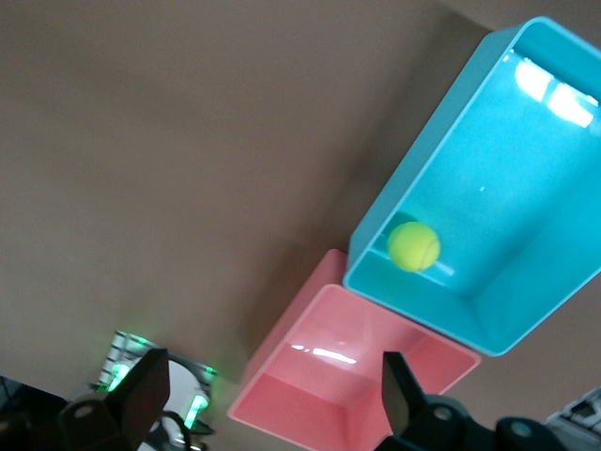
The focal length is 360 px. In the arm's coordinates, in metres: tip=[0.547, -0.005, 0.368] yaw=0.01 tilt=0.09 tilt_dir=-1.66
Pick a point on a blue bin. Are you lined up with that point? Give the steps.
Blue bin: at (500, 173)
Spot straight below the gripper: (294, 224)
Gap right in the image ≈ 0.257 m
Gap up in the image ≈ 0.064 m
Image right, in the arm's axes = (cos(yaw), sin(yaw)) = (cos(0.01), sin(0.01)) = (1.000, 0.010)
Image up, in the arm's axes = (-sin(yaw), cos(yaw)) = (-0.010, 1.000)
Move = gap right × image right + gap up × image up = 0.257 × (1.000, 0.010) + 0.064 × (-0.010, 1.000) = (0.256, 0.067) m
New position = tip + move = (0.547, -0.005) + (0.256, 0.067) = (0.803, 0.062) m
Length of the move = √(0.256² + 0.067²) = 0.265 m
Lined up (within 0.02 m)? 0.265 ≥ 0.02, so no
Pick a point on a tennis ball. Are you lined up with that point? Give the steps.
Tennis ball: at (414, 244)
Spot straight below the gripper: (294, 224)
Gap right in the image ≈ 0.148 m
Gap up in the image ≈ -0.020 m
Image right, in the arm's axes = (cos(yaw), sin(yaw)) = (cos(0.01), sin(0.01)) = (1.000, 0.010)
Image up, in the arm's axes = (-sin(yaw), cos(yaw)) = (-0.010, 1.000)
Move = gap right × image right + gap up × image up = 0.148 × (1.000, 0.010) + (-0.020) × (-0.010, 1.000) = (0.148, -0.019) m
New position = tip + move = (0.547, -0.005) + (0.148, -0.019) = (0.695, -0.024) m
Length of the move = √(0.148² + (-0.019)²) = 0.149 m
Lined up (within 0.02 m)? 0.149 ≥ 0.02, so no
